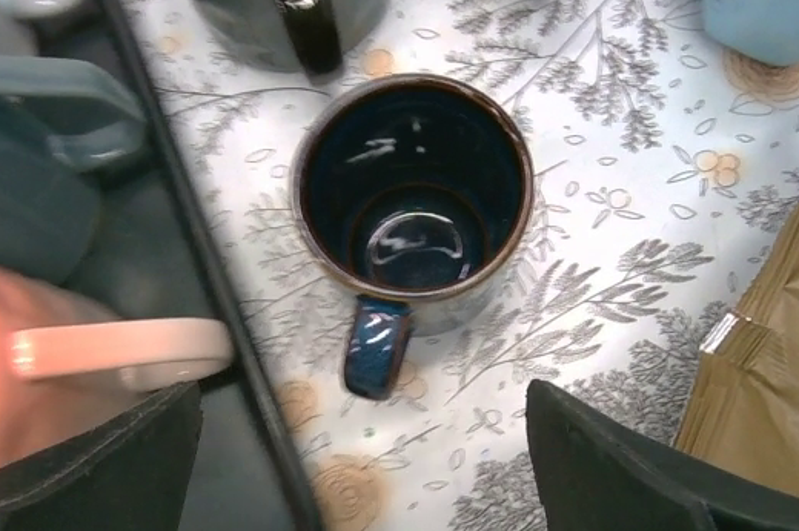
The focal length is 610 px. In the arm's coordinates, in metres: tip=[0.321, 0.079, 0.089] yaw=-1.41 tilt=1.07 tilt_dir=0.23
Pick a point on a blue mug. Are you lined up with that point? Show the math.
Blue mug: pixel (782, 2)
Spot straight below the gripper: (370, 401)
Error right in the image ≈ 0.132 m
Error up in the image ≈ 0.128 m
Image right, in the arm's axes = (cos(yaw), sin(yaw)) = (cos(-1.41), sin(-1.41)) = (0.160, -0.987)
Image up, in the arm's axes = (-sin(yaw), cos(yaw)) = (0.987, 0.160)
Move = error right * image right + error up * image up = 0.132 * (0.160, -0.987) + 0.128 * (0.987, 0.160) = (0.147, -0.110) m
Target = tip + move = (0.321, 0.079) + (0.147, -0.110) = (0.468, -0.031) m
Distance to move = sqrt(0.147^2 + (-0.110)^2) = 0.184 m
Lined up (within 0.02 m)? 0.184 >= 0.02, so no
